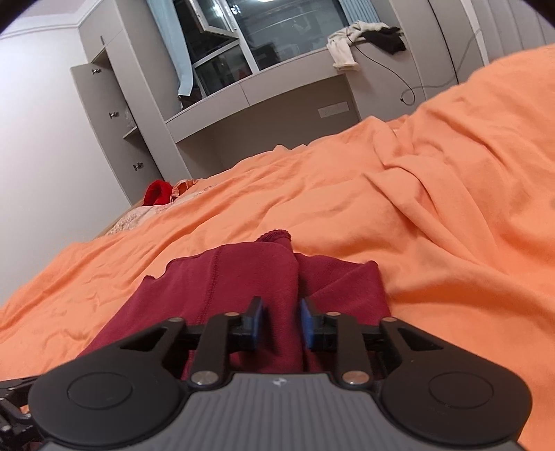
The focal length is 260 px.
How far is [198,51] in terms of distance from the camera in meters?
1.88

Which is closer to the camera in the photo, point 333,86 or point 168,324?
point 168,324

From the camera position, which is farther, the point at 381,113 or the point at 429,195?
the point at 381,113

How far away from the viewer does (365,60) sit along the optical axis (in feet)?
3.97

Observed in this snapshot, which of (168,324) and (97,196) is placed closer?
(168,324)

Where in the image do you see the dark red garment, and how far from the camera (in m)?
(250, 278), 0.171 m

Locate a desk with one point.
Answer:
[278,97]

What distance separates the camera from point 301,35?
1.79 meters

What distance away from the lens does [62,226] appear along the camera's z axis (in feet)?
4.28

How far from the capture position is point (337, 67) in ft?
4.14

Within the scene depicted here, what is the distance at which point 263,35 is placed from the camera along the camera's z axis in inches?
71.81

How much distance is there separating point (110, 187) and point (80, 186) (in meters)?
0.29

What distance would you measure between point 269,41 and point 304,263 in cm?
250.9

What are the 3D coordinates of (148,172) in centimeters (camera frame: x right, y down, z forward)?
(-120.9, -62.9, 206.8)

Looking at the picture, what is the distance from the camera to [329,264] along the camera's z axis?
178mm

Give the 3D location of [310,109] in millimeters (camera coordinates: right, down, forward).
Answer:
(251, -1102, 1937)

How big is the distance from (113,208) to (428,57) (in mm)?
2499

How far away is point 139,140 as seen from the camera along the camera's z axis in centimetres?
198.4

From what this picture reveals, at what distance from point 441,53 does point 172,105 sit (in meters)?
2.02
